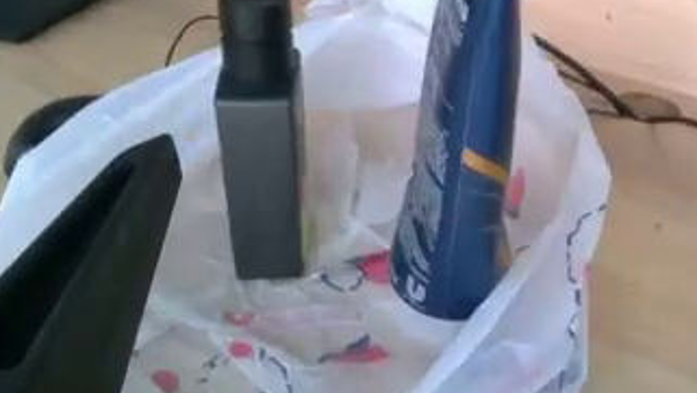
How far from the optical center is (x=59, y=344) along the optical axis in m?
0.080

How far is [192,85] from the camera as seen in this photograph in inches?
12.47

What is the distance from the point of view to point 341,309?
0.301 m

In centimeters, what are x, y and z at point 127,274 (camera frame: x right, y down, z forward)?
(-3.0, 1.1, 9.9)

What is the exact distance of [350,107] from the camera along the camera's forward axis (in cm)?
34.3

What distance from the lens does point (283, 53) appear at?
0.857ft

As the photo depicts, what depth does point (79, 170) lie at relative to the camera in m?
0.298

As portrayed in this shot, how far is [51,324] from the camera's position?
8.1cm

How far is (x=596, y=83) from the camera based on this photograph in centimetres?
48.8

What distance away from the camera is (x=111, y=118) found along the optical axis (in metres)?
0.308
